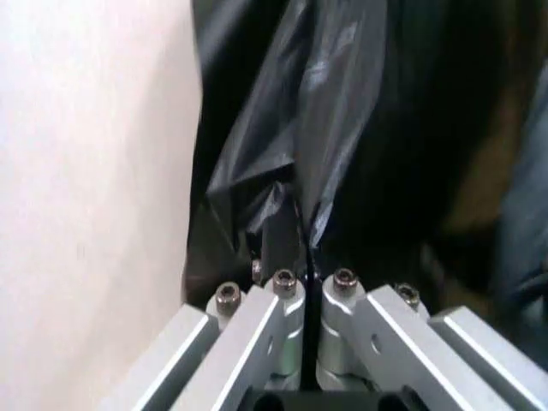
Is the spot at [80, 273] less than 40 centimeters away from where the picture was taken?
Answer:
yes
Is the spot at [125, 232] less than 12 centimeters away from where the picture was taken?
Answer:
no
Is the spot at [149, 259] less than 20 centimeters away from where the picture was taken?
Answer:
no
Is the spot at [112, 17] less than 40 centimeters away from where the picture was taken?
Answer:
yes
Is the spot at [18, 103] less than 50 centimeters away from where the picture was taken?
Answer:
yes
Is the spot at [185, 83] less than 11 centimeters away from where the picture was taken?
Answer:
no
